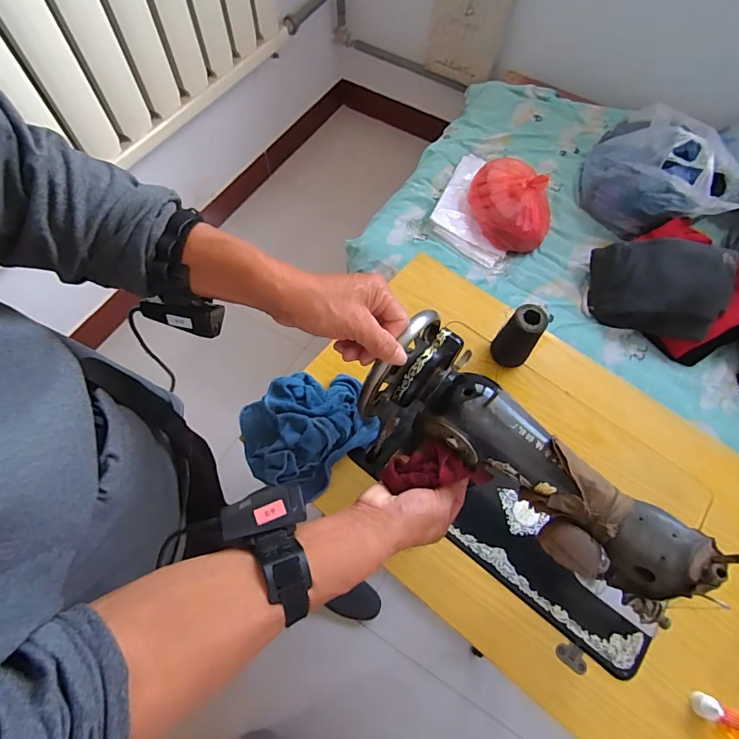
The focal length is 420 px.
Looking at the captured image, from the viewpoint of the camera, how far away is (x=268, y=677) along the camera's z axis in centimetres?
102.4

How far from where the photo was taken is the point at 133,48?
1.014 m

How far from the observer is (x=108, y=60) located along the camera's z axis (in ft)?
3.196

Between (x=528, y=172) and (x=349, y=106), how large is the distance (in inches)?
50.80

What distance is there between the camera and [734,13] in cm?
117.7

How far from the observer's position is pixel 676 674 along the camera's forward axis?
0.480 metres

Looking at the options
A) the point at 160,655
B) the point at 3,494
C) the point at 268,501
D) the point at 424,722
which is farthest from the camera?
the point at 424,722

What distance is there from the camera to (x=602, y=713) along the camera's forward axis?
18.22 inches

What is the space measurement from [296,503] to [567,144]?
1.323 meters

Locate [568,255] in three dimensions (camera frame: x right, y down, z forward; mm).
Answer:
(519, -297, 1106)

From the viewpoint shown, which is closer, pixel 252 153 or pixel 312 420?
pixel 312 420

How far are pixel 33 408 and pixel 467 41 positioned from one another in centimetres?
175.3

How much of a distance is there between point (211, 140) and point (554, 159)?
122.4cm

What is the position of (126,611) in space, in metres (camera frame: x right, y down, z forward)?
(-0.165, 0.165, 0.289)

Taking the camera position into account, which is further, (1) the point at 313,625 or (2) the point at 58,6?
(1) the point at 313,625

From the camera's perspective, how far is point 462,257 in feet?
3.547

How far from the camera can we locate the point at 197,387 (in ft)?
4.635

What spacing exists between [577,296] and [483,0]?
1050 millimetres

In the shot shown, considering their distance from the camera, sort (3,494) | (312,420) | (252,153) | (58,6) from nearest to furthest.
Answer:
(3,494) < (312,420) < (58,6) < (252,153)

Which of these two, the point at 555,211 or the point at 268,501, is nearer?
the point at 268,501

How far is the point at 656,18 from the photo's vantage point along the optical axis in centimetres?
130.8

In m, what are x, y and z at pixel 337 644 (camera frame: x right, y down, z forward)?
(-0.083, 0.713, 1.099)

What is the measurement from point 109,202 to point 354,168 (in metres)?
1.912
